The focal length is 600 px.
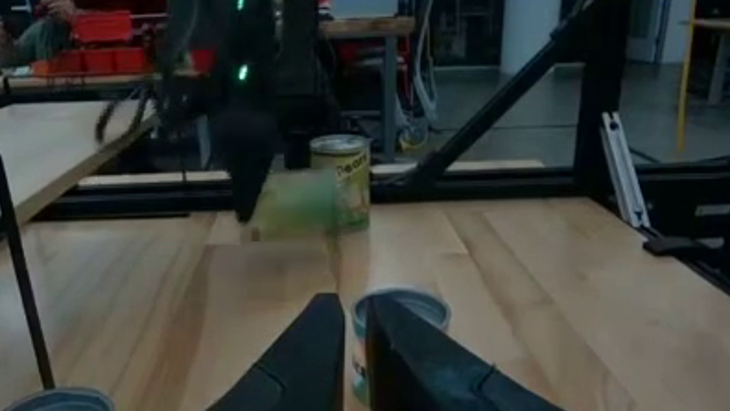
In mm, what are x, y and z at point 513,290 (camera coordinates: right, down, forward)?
(131, 76, 547)

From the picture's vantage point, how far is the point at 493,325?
19.30 inches

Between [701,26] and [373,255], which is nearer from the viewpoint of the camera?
[373,255]

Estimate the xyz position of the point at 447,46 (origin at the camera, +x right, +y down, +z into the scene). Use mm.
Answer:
(656, -1294, 5008)

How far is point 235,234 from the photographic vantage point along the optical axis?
679 millimetres

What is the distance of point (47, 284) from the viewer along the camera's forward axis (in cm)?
55.5

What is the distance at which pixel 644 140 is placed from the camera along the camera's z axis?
3661mm

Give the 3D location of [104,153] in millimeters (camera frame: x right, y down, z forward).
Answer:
(-205, -41, 453)

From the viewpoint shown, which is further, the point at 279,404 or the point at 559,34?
the point at 559,34

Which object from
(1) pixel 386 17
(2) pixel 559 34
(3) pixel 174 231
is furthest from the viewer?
(1) pixel 386 17

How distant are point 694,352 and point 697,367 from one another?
0.020 metres

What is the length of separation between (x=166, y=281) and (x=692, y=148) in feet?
12.363

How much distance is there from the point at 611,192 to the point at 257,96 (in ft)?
1.558

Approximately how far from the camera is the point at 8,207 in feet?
1.017

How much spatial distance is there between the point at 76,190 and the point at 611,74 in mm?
703

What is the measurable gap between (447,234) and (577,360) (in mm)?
253

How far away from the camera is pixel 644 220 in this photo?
705 mm

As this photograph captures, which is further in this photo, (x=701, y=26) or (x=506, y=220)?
(x=701, y=26)

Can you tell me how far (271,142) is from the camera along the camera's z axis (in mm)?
507

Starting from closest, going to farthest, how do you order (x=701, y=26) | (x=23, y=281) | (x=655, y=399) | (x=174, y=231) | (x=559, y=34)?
(x=23, y=281) < (x=655, y=399) < (x=174, y=231) < (x=559, y=34) < (x=701, y=26)

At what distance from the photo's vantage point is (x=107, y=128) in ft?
1.724

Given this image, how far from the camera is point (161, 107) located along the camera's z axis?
518mm

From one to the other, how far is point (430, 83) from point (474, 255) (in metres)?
3.194
